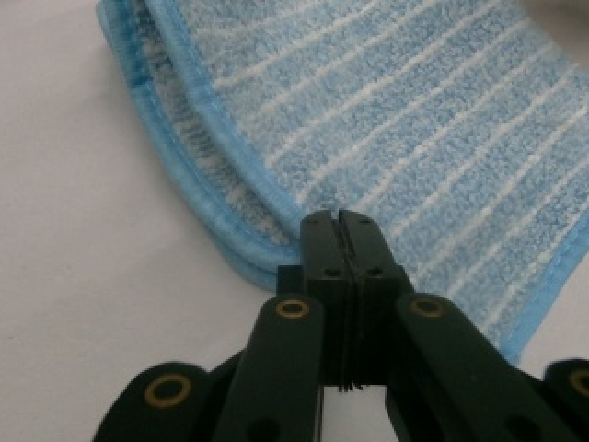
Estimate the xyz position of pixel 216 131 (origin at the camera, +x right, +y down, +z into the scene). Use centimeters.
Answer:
(-2.3, -2.6, 11.7)

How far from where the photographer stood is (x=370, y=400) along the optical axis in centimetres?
11.8

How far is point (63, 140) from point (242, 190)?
6.8cm

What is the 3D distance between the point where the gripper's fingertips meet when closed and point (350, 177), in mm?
32

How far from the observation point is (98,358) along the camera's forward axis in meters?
0.113

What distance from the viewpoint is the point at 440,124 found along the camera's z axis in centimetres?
16.3

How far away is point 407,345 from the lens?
6.6 cm

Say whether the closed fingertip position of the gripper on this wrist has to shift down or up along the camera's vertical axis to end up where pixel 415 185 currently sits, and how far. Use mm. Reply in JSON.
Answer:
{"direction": "up", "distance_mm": 20}

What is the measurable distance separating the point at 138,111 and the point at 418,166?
99mm

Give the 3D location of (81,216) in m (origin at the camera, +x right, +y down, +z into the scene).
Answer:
(-0.068, -0.001, 0.127)

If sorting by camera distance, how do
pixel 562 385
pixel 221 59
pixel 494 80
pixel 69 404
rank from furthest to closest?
pixel 494 80, pixel 221 59, pixel 69 404, pixel 562 385

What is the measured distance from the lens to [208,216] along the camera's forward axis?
11.4 centimetres

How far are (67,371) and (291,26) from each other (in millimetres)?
141

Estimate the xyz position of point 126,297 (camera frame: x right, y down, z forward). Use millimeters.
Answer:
(-51, 23, 121)

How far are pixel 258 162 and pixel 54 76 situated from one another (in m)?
0.087

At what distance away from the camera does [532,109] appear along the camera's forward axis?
7.06 inches

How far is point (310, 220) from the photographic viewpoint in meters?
0.099

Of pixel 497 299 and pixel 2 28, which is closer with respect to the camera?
pixel 497 299

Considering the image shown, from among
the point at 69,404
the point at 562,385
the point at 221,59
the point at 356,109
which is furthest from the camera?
the point at 356,109

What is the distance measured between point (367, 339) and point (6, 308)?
0.104 m

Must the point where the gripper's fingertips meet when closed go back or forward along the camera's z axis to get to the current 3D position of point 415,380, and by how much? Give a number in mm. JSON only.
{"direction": "back", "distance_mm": 50}

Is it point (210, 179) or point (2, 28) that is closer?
point (210, 179)

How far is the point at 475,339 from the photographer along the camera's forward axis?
6.2cm

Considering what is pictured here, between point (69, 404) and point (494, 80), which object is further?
point (494, 80)

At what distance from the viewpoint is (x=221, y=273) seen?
125 millimetres

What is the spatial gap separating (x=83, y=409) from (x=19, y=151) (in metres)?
0.085

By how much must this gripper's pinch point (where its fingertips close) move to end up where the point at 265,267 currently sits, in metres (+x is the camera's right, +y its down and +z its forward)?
(-0.017, 0.005, -0.006)
